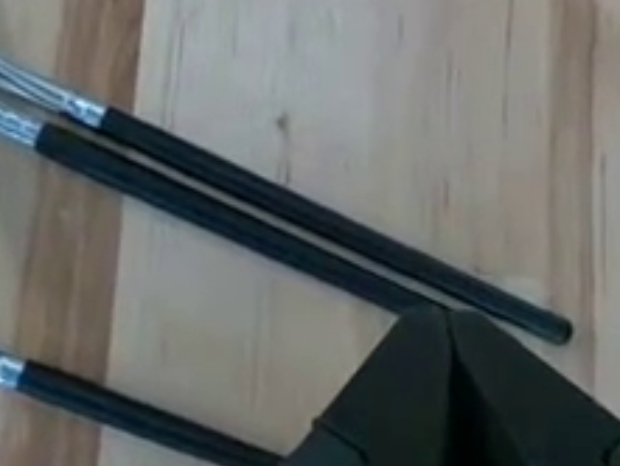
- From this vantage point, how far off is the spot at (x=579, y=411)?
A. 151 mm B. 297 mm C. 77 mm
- C
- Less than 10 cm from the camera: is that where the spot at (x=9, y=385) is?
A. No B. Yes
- A
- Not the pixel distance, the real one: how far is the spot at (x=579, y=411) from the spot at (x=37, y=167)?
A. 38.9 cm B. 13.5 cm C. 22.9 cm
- B
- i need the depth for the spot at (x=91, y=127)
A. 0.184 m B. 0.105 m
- A
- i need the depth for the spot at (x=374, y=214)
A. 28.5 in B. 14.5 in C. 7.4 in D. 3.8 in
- C
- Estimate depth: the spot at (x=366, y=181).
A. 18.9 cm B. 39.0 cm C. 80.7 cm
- A
